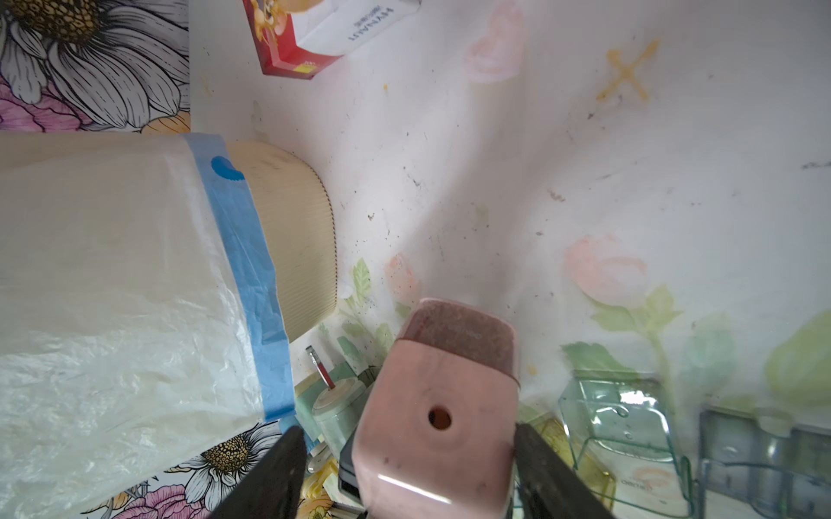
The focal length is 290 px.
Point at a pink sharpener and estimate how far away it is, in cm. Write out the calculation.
Position in the image: (434, 435)
Endpoints: (365, 406), (516, 416)
Apparent size = √((516 − 365)² + (416 − 406)²) = 151 px
True size ≈ 4.9 cm
Depth = focal length × true size / apparent size = 290 × 4.9 / 151 = 9.4 cm
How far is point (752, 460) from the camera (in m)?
0.15
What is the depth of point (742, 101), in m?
0.11
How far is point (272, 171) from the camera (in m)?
0.27
